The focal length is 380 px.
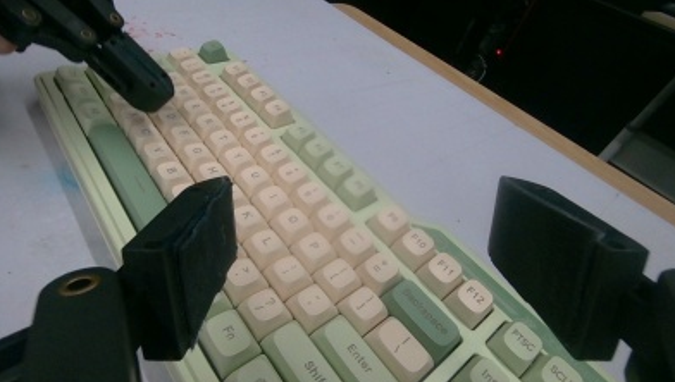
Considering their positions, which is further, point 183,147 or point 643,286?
point 183,147

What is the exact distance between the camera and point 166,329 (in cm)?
6.6

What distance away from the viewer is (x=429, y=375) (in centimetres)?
15.8

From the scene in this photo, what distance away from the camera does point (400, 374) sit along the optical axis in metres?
0.15

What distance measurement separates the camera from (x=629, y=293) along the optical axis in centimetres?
6.7

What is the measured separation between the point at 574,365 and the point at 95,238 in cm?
24.0

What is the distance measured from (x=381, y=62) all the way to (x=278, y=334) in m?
0.38

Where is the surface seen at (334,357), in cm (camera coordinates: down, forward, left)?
(6.7, 15.1, 0.1)

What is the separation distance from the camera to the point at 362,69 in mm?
431

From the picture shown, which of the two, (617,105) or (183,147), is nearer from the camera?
(183,147)

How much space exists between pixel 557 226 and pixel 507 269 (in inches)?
0.81

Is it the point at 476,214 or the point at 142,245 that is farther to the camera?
the point at 476,214

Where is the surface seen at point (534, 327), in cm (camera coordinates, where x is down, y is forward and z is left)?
(6.6, 18.1, -9.5)

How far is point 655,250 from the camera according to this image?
31.2 cm

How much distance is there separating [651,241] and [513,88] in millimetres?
1695

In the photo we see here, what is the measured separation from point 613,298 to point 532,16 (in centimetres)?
202.1

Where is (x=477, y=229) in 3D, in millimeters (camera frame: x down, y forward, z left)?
(28, 275, -103)

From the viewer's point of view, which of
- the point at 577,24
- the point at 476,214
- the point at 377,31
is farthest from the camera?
the point at 577,24

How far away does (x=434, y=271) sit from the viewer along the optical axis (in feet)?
0.61

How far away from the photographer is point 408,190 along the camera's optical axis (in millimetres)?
290

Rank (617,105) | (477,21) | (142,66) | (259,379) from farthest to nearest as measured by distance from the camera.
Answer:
(477,21) → (617,105) → (142,66) → (259,379)

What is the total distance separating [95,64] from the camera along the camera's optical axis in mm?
189

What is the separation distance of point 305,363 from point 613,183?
41.2 cm
